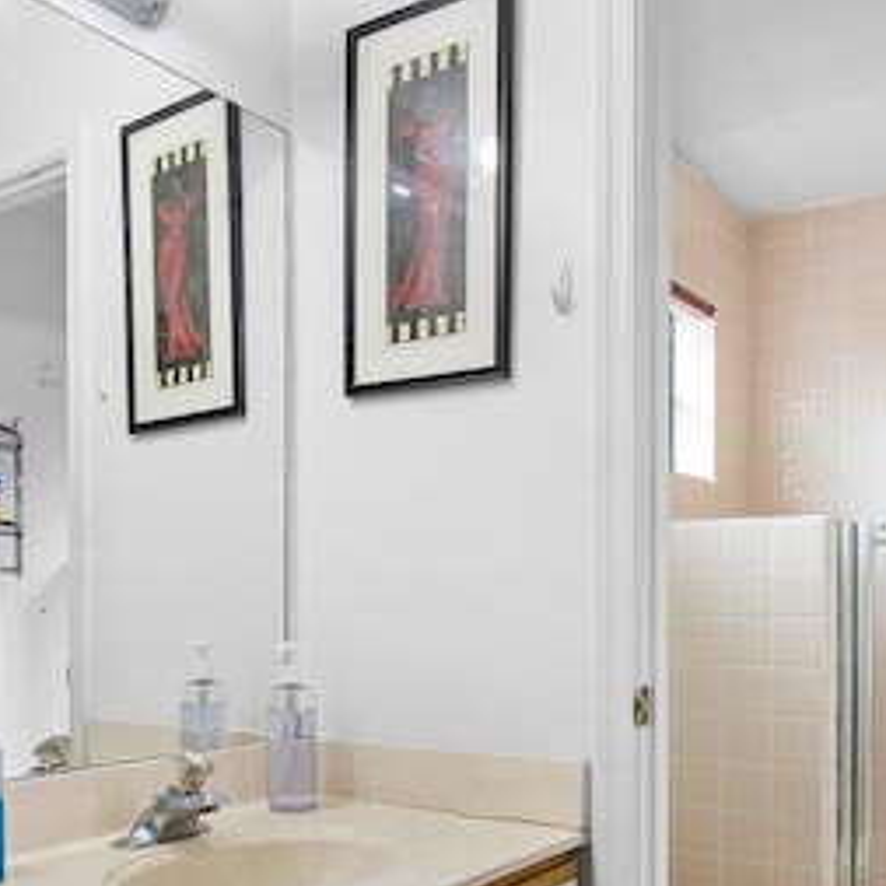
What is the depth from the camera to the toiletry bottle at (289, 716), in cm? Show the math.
Edge pixels: (289, 641), (293, 812)
Physical span parallel to the image plane ≈ 27.9 cm
Span in the image = √((293 - 289)² + (812 - 641)²) = 171 px
Focal length ≈ 1080 px
Depth = focal length × physical span / span in the image = 1080 × 27.9 / 171 = 176.2 cm
